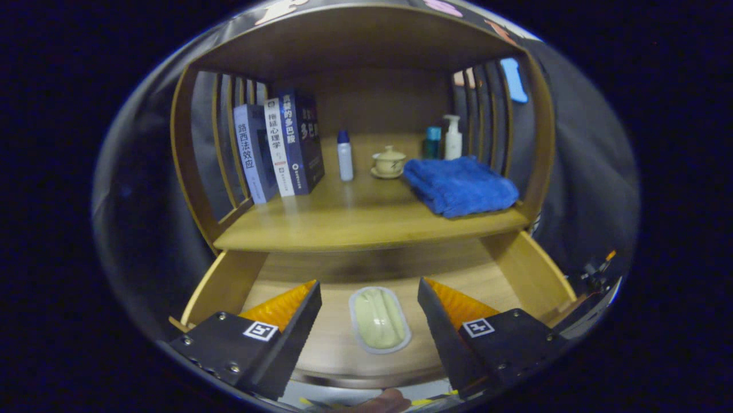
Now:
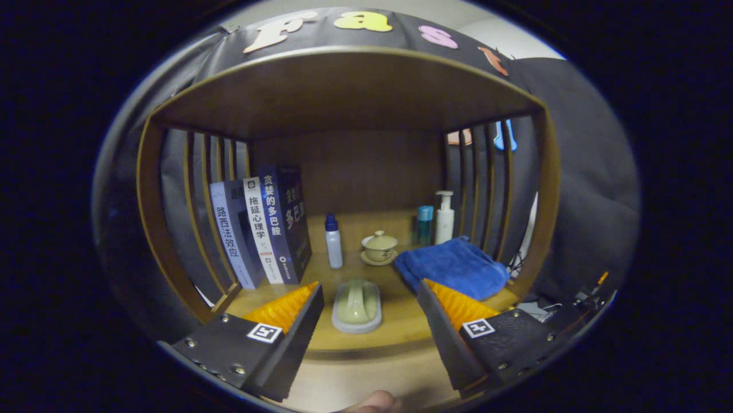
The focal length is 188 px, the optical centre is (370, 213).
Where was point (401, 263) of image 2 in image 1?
[408, 170]
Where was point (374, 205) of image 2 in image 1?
[385, 128]
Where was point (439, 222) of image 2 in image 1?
[447, 143]
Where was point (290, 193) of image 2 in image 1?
[305, 112]
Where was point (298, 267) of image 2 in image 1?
[309, 178]
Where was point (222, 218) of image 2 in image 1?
[242, 133]
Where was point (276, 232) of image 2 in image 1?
[291, 140]
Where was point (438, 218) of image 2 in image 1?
[447, 140]
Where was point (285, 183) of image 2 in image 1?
[301, 103]
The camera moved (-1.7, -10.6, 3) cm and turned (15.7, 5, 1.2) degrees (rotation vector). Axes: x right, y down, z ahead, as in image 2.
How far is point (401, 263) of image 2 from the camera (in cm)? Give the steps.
Same point in image 1: (408, 170)
Lens distortion: too large to triangulate
Depth by eye ≈ 35.4 cm
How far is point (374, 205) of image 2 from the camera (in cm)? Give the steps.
Same point in image 1: (385, 128)
Lens distortion: too large to triangulate
Depth by eye ≈ 49.7 cm
